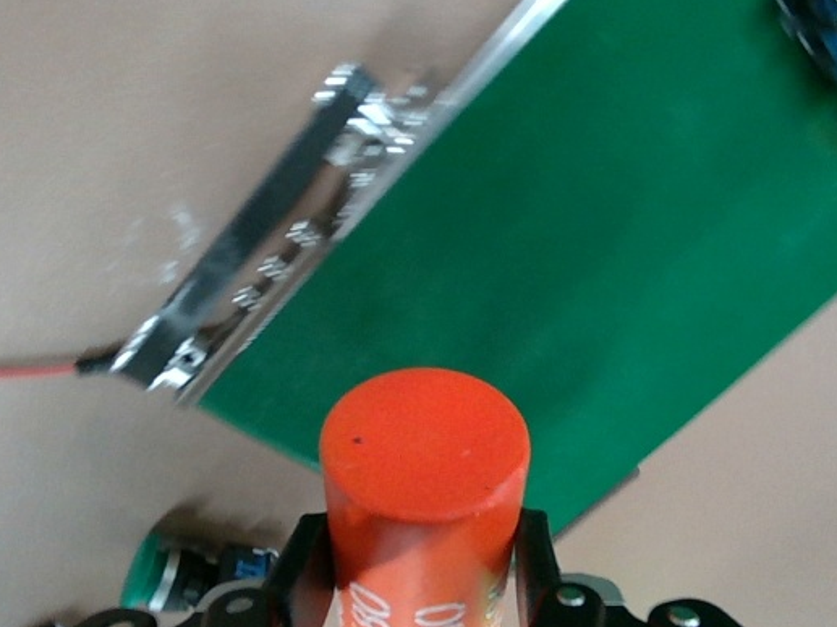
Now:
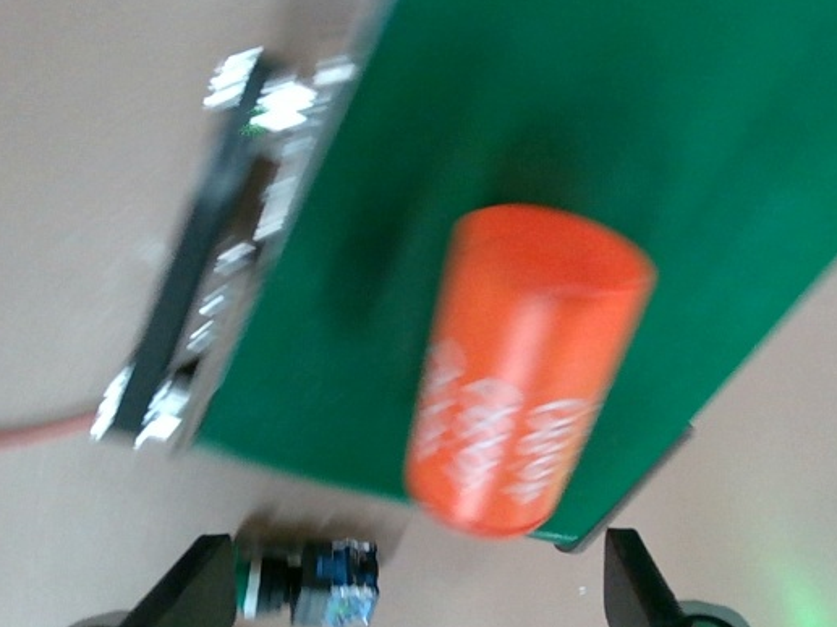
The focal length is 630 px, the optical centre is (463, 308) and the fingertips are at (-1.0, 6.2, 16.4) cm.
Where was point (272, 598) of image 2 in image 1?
[185, 595]
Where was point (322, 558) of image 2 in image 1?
[241, 561]
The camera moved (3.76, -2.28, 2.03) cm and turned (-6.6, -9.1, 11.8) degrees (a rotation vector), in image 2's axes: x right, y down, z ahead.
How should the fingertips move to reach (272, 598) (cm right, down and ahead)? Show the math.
Match in image 1: (185, 595)
Lens distortion: small
Corrected for the turn = (185, 595) rotated by (6.6, 9.1, -11.8) degrees = (357, 536)
Disparity in x = 357 - 272 = 85 px
Pixels from centre = 357 - 463 = -106 px
Depth = (focal length * move right - pixels from centre * move ahead) / disparity = (630 * 3.76 - (-106) * 2.03) / 85 = (2368.8 - (-215.18)) / 85 = 2583.98 / 85 = 30.4 cm
Right of the camera = (x - centre x) * depth / focal length = (272 - 463) * 30.4 / 630 = -9.2 cm
Down from the camera = (y - centre y) * depth / focal length = (598 - 308) * 30.4 / 630 = 14.0 cm
From the fingertips = (right, down, depth) - fingertips = (-9.2, 14.0, 30.4) - (-1.0, 6.2, 16.4) = (-8.2, 7.8, 14.0) cm
If I closed now, would that point be between the fingertips? no
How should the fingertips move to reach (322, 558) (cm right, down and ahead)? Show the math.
Match in image 1: (241, 561)
Lens distortion: small
Corrected for the turn = (241, 561) rotated by (6.6, 9.1, -11.8) degrees = (399, 500)
Disparity in x = 399 - 322 = 77 px
Pixels from centre = 399 - 463 = -64 px
Depth = (focal length * move right - pixels from centre * move ahead) / disparity = (630 * 3.76 - (-64) * 2.03) / 77 = (2368.8 - (-129.92)) / 77 = 2498.72 / 77 = 32.5 cm
Right of the camera = (x - centre x) * depth / focal length = (322 - 463) * 32.5 / 630 = -7.3 cm
Down from the camera = (y - centre y) * depth / focal length = (558 - 308) * 32.5 / 630 = 12.9 cm
From the fingertips = (right, down, depth) - fingertips = (-7.3, 12.9, 32.5) - (-1.0, 6.2, 16.4) = (-6.3, 6.7, 16.1) cm
If I closed now, would that point be between the fingertips? no
